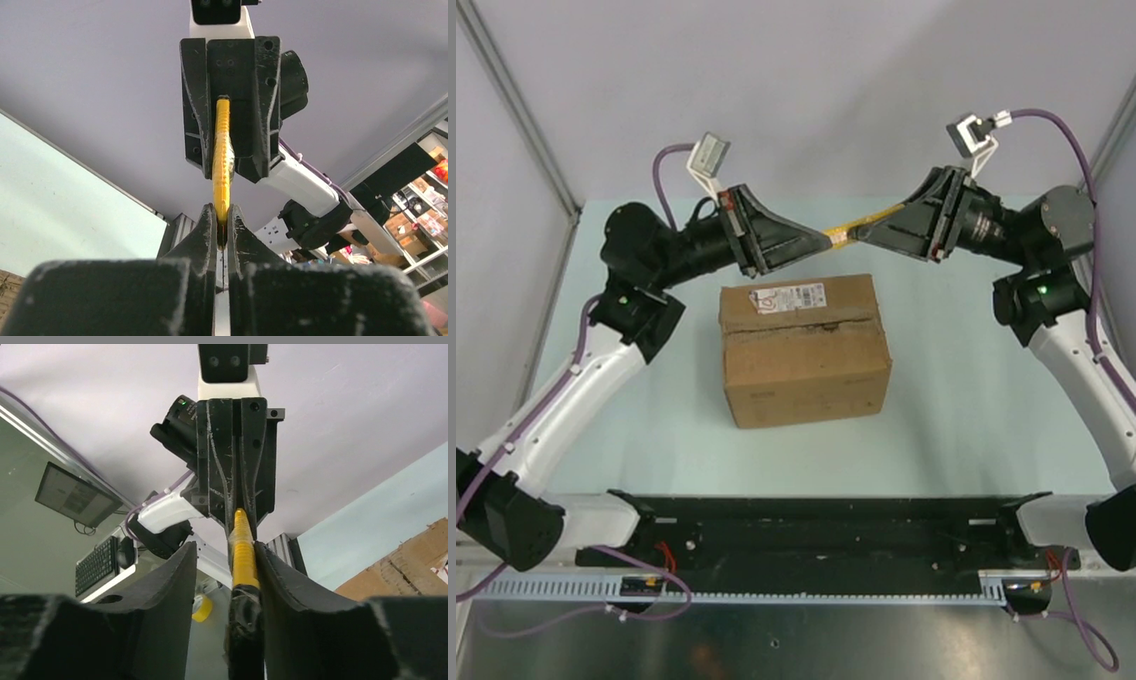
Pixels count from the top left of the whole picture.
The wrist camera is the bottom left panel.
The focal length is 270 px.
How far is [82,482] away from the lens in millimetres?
704

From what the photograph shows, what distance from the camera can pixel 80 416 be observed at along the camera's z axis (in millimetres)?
742

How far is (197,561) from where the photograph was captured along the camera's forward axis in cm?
59.0

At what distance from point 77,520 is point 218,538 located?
1.559 ft

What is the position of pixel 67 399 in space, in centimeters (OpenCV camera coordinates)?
(-42.4, -30.3, 71.9)

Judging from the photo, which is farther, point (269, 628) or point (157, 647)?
point (269, 628)

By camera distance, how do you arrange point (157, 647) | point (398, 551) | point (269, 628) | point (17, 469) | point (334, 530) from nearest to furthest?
1. point (157, 647)
2. point (269, 628)
3. point (398, 551)
4. point (334, 530)
5. point (17, 469)

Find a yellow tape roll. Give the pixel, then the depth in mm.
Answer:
(202, 607), 961 mm

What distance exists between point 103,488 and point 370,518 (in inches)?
29.89

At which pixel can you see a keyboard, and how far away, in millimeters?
(94, 566), 933 millimeters

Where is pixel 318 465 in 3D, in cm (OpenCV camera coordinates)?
(27.3, -14.4, 81.5)

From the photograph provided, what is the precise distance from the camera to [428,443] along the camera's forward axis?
761 mm

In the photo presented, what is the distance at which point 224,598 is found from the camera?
0.959 m

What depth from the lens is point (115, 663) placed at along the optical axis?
52mm

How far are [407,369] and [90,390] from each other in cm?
80.3

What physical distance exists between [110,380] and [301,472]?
0.580 m

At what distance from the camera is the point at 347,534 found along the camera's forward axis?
0.753 meters

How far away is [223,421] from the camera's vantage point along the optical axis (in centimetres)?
23.1

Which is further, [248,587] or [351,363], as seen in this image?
[351,363]
